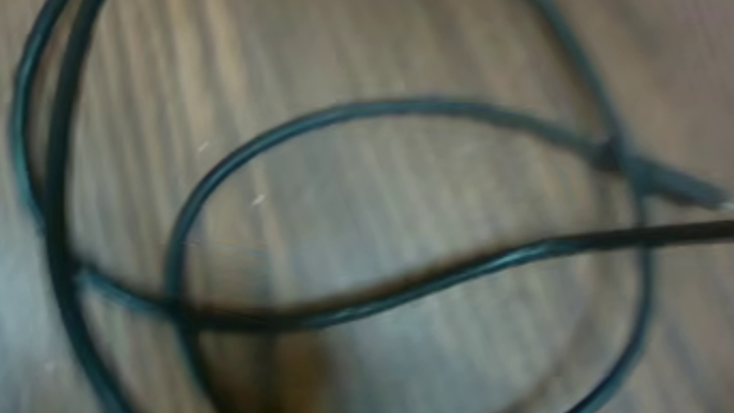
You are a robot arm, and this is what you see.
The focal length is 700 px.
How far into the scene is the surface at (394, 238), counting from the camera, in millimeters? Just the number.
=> 186
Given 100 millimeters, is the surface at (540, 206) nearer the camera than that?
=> no
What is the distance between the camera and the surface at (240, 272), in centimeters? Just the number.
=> 17.4
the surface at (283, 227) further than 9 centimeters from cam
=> yes
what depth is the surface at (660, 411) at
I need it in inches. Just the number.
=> 7.9
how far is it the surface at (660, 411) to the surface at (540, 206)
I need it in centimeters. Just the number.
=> 6.4
